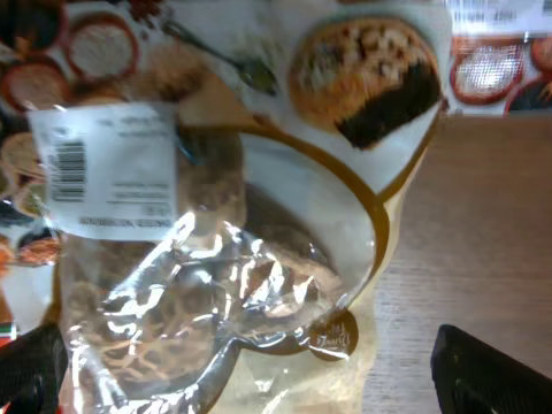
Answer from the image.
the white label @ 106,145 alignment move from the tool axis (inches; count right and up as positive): [-1.7, +1.6]
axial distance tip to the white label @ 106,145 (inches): 1.5
